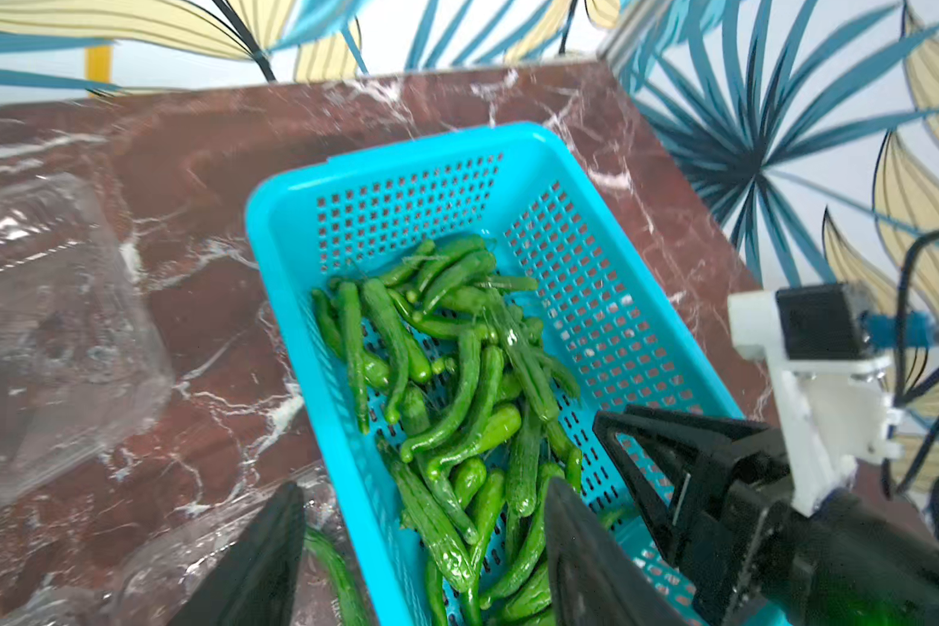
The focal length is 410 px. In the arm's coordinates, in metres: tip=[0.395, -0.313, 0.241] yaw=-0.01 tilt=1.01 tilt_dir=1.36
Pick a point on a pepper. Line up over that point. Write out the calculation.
Pepper: at (339, 578)
Where the gripper would land: (346, 500)
Gap right in the image ≈ 0.012 m
Gap up in the image ≈ -0.040 m
Image right, in the arm's axes = (cos(yaw), sin(yaw)) = (cos(-0.01), sin(-0.01)) = (1.000, -0.010)
Image up, in the arm's axes = (-sin(yaw), cos(yaw)) = (0.010, 1.000)
Move = gap right · image right + gap up · image up = 0.012 · (1.000, -0.010) + (-0.040) · (0.010, 1.000) = (0.012, -0.040) m
Target = tip + move = (0.395, -0.313) + (0.012, -0.040) = (0.407, -0.353) m
Length of the move = √(0.012² + (-0.040)²) = 0.042 m
Lined up to begin with (within 0.02 m)? 0.042 ≥ 0.02, so no
